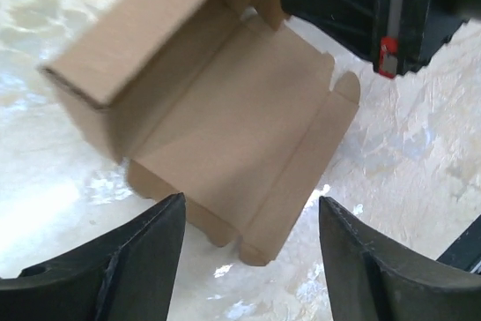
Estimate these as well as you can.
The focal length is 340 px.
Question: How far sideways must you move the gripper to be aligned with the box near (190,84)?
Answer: Something like 4.4 cm left.

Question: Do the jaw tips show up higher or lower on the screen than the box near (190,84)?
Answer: The jaw tips are lower in the camera image.

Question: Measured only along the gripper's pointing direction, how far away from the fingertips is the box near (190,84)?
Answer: 10.2 cm from the fingertips.

